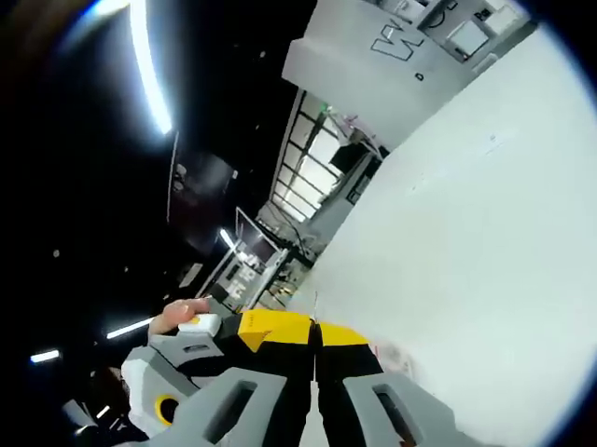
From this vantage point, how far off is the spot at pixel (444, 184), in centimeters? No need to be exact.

About 30 centimeters from the camera.

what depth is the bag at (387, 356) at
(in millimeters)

Close to 175 millimeters.

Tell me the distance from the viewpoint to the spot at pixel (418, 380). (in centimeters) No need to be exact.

About 12 centimeters.

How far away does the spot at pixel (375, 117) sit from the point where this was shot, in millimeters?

Roughly 2159 millimeters from the viewpoint.

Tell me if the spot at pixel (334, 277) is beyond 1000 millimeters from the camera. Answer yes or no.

No

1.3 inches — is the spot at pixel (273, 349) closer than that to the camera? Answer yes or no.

No

